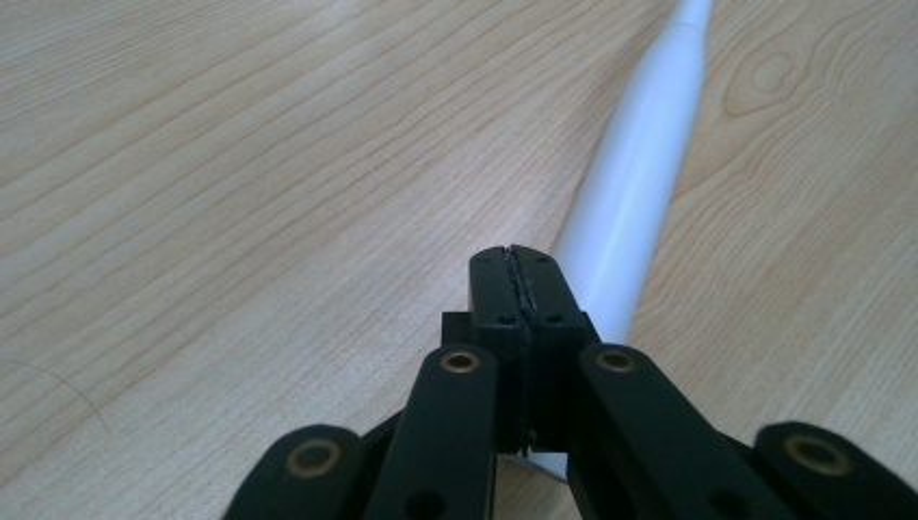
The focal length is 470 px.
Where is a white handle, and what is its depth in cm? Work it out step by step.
Location: (637, 196)
Opposite edges: (596, 151), (676, 176)
Apparent span = sqrt((676 - 596)**2 + (176 - 151)**2) = 84 px
Real span ~ 2.5 cm
Depth = focal length * real span / apparent span = 470 * 2.5 / 84 = 14.0 cm
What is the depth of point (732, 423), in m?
0.128
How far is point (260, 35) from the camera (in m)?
0.164
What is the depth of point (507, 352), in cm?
7.8
